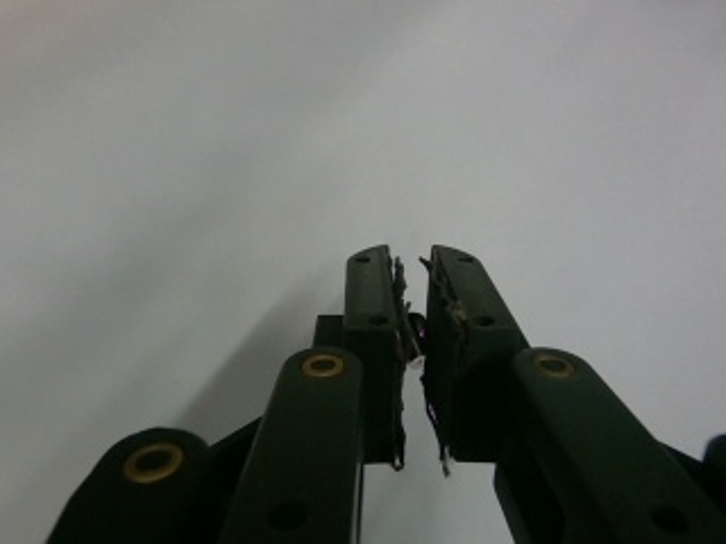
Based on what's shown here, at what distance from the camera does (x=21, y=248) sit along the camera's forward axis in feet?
0.426

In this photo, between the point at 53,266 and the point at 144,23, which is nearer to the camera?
the point at 53,266

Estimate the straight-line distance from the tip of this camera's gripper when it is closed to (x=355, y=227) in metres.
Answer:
0.044

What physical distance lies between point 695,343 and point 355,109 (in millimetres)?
134

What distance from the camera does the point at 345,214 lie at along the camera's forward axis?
0.151m

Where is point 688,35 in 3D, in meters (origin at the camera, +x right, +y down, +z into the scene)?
(0.147, -0.107, 0.221)

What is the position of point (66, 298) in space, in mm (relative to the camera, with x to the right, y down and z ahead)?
(-77, 7, 127)

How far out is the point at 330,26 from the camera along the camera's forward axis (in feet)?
0.603

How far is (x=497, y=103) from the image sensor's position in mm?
182

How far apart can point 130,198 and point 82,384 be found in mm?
53

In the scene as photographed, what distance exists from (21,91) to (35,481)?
11.4cm

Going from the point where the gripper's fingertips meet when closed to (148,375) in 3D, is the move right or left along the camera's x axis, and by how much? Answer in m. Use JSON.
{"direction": "left", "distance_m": 0.063}

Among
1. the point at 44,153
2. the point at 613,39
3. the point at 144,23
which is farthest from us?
the point at 613,39

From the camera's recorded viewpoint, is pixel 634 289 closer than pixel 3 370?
No

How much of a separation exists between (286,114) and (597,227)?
0.365 ft

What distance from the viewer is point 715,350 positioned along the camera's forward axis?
6.10 inches

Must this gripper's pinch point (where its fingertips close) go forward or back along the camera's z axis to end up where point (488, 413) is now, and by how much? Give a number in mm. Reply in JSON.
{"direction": "back", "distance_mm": 38}

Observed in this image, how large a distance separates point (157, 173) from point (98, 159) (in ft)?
0.057

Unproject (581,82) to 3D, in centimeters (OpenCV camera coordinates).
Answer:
(8.7, -7.5, 19.5)

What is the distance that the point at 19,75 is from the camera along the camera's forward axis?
0.151 m

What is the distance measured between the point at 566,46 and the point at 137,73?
16.6 centimetres

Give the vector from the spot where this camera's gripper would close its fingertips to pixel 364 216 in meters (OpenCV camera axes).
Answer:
(-0.009, -0.025, 0.039)

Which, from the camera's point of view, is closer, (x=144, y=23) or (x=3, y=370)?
(x=3, y=370)

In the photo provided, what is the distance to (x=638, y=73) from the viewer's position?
204mm

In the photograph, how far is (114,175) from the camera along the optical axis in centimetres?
14.3

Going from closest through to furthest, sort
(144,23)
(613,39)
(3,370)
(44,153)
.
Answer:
(3,370)
(44,153)
(144,23)
(613,39)

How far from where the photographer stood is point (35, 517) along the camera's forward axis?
4.19 inches
